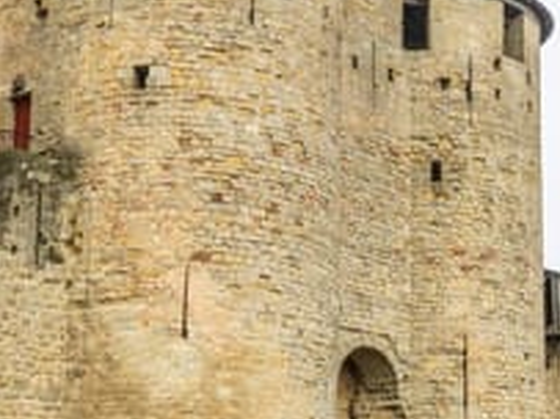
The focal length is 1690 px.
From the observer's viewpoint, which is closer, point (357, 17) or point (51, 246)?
point (51, 246)

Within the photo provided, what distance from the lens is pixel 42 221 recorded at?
19.4 meters

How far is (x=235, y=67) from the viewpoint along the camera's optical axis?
20.1m

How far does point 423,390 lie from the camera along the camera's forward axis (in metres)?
22.9

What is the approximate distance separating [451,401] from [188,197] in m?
5.48

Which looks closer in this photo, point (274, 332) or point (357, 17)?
point (274, 332)

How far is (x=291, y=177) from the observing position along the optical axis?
2022cm

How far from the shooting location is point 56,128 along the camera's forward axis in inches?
799

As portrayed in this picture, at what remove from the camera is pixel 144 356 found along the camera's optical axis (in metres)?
19.1

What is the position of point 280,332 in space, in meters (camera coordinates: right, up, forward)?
(0.00, -1.43, 19.64)

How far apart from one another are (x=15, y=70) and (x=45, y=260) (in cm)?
295

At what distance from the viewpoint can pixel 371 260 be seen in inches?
893

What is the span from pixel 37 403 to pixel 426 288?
6.44m

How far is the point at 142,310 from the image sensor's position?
19.3m

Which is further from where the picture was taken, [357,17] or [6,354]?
[357,17]

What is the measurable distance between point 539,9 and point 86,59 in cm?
833

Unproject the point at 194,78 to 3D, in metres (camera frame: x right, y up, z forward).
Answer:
(-0.99, 1.53, 19.92)

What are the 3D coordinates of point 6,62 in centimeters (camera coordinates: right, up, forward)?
(-337, 183, 2129)

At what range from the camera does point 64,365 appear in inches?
760

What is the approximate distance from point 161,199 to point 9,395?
9.22 ft

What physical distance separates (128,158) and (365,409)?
5425 millimetres
